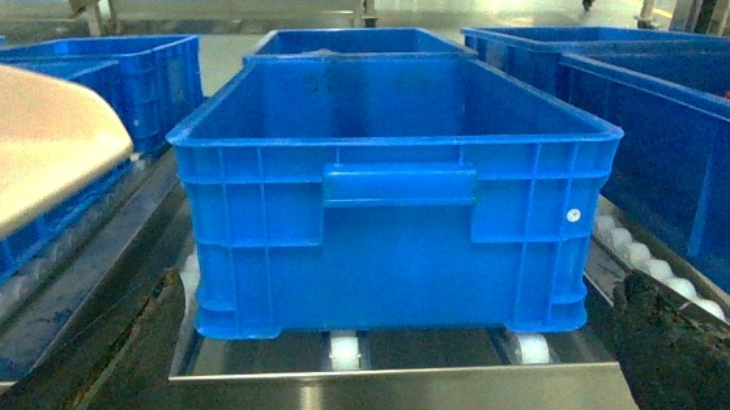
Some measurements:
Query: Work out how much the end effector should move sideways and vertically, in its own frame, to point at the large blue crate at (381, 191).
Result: Right 0.4 in / down 4.4 in
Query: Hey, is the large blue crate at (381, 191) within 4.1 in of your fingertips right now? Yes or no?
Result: No
